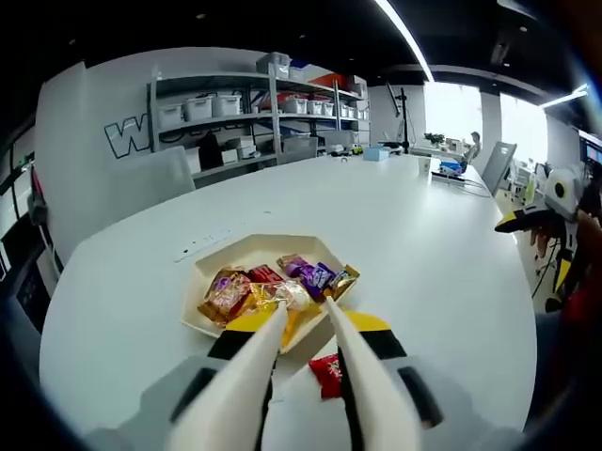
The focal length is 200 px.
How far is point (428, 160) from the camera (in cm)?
80.5
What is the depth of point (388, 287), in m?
0.233
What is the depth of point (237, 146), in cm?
234.4
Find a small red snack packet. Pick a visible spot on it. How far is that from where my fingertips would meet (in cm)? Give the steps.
Where the fingertips would meet: at (301, 302), depth ≈ 12.4 cm
Small red snack packet: at (261, 274), depth ≈ 24.3 cm
Forward = object depth − fingertip depth = 24.3 − 12.4 = 11.9 cm
Right of the fingertips ≈ -5.2 cm
Down from the fingertips ≈ 1.2 cm
Total distance = √(forward² + right² + down²) = √(11.9² + (-5.2)² + 1.2²) = 13.0 cm
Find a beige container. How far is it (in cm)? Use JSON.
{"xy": [254, 251], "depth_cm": 31.4}
